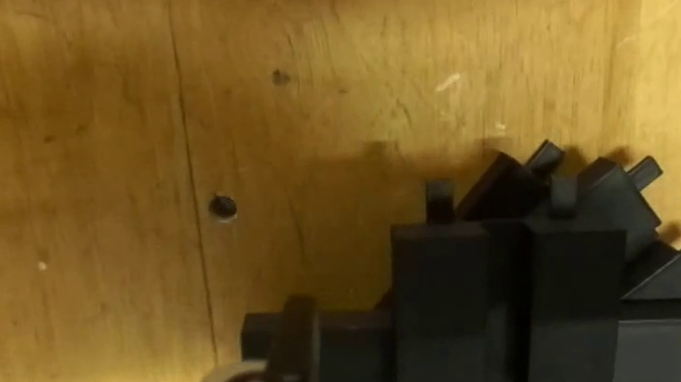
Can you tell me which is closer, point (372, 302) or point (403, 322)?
point (403, 322)

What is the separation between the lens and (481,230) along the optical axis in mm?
184

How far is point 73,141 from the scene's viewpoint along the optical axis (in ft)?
0.765

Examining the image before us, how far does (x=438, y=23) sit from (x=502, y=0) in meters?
0.022

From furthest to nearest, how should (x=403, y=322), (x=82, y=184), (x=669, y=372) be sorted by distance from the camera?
(x=82, y=184)
(x=669, y=372)
(x=403, y=322)

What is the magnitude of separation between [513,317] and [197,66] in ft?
0.418

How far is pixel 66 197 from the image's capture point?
0.778ft

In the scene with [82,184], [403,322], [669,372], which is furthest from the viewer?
[82,184]

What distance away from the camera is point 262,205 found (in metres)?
0.240

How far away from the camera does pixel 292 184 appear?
0.784 ft

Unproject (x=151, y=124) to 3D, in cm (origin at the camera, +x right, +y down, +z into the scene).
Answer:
(-6.2, -2.2, 23.3)

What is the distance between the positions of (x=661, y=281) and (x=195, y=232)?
15.8 cm

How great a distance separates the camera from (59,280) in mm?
244

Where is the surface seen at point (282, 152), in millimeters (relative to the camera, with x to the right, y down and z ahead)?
(-19, -13, 236)

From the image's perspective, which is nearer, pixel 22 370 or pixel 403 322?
pixel 403 322

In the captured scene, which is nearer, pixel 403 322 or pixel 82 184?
pixel 403 322

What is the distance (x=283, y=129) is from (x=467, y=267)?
0.275ft

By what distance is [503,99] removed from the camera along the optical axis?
23.4cm

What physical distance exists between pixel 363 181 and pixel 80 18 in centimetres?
10.3

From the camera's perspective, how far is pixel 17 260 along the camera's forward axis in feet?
0.792

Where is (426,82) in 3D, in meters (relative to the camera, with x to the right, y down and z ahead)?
(0.029, -0.036, 0.232)

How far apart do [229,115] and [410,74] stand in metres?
0.061

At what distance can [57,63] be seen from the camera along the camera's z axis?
0.745 ft
